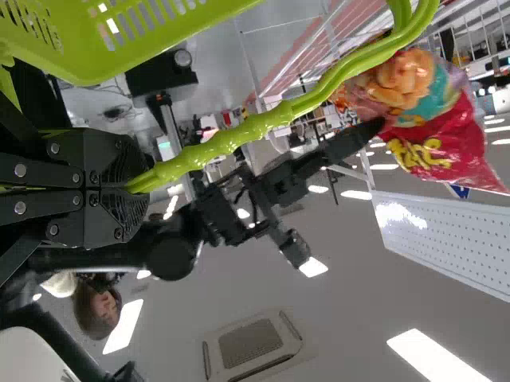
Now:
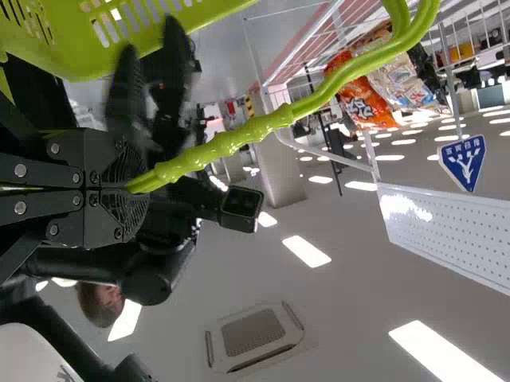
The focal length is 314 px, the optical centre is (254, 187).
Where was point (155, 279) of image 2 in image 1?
moved
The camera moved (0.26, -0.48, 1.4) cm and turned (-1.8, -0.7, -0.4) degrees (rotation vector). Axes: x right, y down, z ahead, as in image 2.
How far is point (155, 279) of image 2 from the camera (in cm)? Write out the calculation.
Match in image 1: it moved, so can't triangulate
Estimated depth ≈ 40.3 cm
